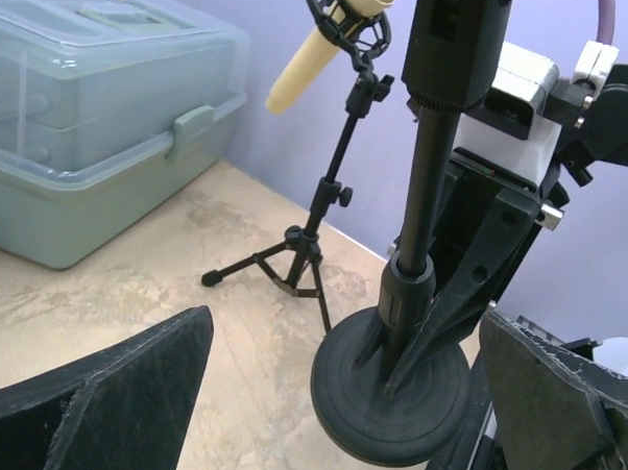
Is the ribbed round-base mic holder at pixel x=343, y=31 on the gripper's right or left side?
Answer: From what I can see, left.
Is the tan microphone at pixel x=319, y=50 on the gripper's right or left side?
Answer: From what I can see, left.
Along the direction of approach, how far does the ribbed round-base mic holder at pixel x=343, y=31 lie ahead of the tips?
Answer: The ribbed round-base mic holder at pixel x=343, y=31: 13.7 inches.
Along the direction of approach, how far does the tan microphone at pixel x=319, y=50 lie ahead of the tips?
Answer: It's 14.8 inches.
